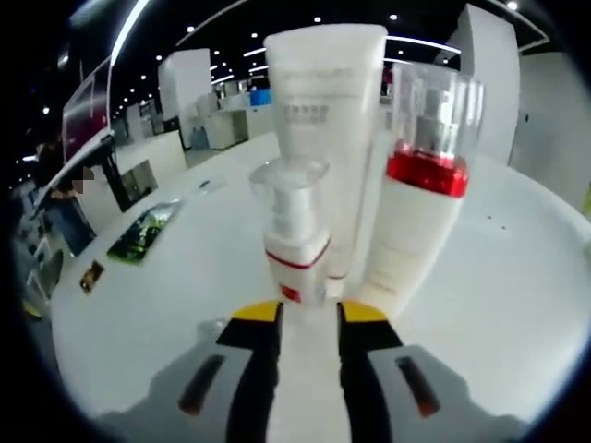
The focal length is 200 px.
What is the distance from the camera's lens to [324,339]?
12.7cm

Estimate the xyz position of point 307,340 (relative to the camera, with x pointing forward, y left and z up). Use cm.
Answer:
(12.7, 0.1, -9.5)

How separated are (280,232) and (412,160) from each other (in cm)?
6.3

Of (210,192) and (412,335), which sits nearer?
(412,335)

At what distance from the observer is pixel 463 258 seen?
0.174 meters

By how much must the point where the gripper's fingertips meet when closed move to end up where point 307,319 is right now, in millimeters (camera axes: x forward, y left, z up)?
(13, 12, -28)

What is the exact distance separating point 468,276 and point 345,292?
0.480 ft

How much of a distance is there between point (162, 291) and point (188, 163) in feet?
11.383

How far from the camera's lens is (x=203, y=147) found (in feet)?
11.525

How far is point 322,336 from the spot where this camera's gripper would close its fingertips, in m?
0.038

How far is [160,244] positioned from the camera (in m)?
0.214

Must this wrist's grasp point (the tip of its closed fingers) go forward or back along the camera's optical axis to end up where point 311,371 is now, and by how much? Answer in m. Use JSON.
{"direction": "back", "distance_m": 0.022}

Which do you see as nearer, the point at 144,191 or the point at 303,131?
the point at 303,131

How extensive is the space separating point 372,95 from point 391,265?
0.267ft

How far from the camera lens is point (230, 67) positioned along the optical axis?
3865 millimetres

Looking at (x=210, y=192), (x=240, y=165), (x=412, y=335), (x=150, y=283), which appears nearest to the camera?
(x=412, y=335)

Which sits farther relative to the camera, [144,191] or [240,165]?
[144,191]

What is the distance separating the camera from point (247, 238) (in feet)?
0.729

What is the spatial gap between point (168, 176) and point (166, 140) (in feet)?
1.188

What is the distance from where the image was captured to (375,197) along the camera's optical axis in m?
0.285

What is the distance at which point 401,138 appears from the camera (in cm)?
7.0

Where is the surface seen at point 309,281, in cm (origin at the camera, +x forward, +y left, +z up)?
(9.6, -0.1, -3.4)

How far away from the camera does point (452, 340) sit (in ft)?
0.343

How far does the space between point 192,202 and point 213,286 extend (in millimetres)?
196

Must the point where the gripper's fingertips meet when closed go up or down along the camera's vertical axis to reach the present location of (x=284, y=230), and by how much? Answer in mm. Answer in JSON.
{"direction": "up", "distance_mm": 49}

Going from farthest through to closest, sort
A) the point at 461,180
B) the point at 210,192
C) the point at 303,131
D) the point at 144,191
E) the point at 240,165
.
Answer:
the point at 144,191
the point at 240,165
the point at 210,192
the point at 303,131
the point at 461,180

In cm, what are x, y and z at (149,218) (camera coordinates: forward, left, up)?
(26.4, 29.0, -0.4)
